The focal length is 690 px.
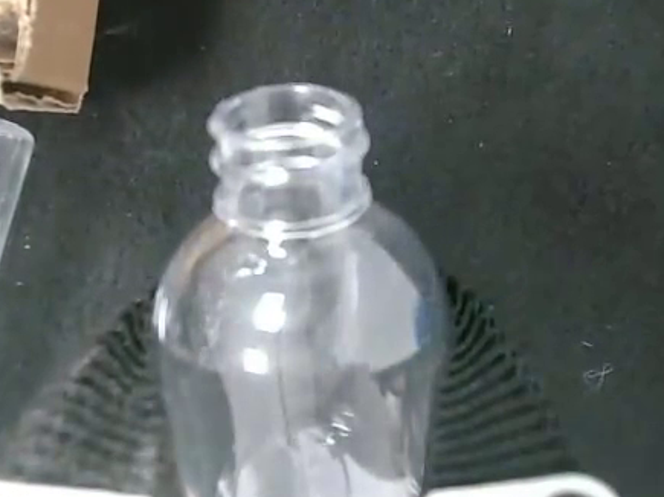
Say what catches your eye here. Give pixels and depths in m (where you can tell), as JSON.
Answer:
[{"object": "clear bottle", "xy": [290, 194]}, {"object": "held bottle", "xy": [290, 162]}, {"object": "black table", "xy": [623, 64], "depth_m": 0.179}]

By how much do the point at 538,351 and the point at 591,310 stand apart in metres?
0.02

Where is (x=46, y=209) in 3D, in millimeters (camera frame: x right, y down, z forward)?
(-72, -10, 175)

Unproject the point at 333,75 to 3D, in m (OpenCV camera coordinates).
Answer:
(0.000, -0.044, 0.175)

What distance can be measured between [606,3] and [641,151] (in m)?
0.04

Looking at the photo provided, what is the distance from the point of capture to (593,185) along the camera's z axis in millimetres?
184

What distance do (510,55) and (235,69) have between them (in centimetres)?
7.1

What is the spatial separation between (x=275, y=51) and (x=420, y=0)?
3.9cm

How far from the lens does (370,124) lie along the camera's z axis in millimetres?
178

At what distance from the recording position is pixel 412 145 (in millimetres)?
179

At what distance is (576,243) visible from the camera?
0.612 feet

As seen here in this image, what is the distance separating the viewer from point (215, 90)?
17.3cm

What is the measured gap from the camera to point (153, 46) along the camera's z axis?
6.70 inches

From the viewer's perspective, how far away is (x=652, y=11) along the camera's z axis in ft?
0.58

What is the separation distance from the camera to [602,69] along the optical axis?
0.18 meters
